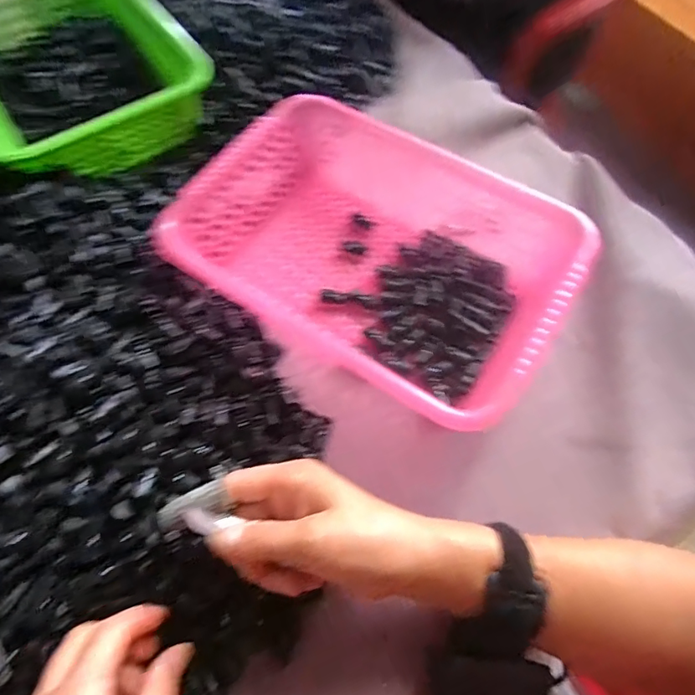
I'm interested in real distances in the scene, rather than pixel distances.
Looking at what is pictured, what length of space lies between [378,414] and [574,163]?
34.6cm

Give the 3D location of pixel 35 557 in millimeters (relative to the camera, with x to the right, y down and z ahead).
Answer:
(-203, 137, 324)

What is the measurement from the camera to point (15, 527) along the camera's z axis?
0.33 meters

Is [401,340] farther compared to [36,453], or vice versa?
[401,340]

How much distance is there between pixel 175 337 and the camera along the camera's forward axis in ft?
1.30

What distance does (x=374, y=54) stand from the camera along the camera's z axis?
23.67 inches

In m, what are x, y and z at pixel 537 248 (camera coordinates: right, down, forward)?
(0.165, -0.086, 0.429)

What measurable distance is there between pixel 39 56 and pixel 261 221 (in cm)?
35.8

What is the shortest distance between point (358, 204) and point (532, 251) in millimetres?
176

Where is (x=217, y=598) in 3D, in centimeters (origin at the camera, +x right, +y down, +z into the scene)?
(-8.7, 16.7, 33.1)

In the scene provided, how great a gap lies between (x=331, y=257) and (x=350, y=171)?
0.09 metres

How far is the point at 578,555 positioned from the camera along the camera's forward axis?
299mm

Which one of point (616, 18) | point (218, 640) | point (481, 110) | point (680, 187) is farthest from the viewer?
point (680, 187)

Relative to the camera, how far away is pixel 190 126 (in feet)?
1.71

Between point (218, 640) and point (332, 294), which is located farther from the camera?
point (332, 294)

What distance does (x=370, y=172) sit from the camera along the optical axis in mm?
491

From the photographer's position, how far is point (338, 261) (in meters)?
0.48

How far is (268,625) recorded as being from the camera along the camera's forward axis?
330 millimetres

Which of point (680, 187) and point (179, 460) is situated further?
point (680, 187)

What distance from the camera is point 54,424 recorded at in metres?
0.35

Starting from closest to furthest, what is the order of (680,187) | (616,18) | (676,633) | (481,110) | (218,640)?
(676,633), (218,640), (481,110), (616,18), (680,187)

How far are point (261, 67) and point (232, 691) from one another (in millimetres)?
566

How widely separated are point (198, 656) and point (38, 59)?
2.119 feet
